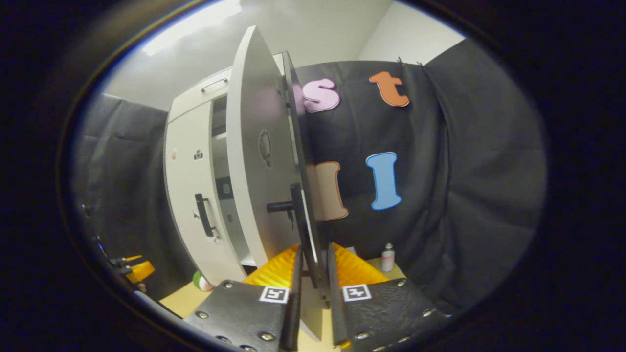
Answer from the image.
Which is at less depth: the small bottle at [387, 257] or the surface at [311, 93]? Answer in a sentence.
It's the small bottle at [387, 257].
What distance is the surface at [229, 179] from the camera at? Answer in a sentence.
The depth is 27.9 in.
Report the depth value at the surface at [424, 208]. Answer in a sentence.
Its depth is about 27.1 in.
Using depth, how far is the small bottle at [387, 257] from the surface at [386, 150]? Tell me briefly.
Approximately 23.1 in.
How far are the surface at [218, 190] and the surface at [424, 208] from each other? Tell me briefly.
Approximately 43.2 in.
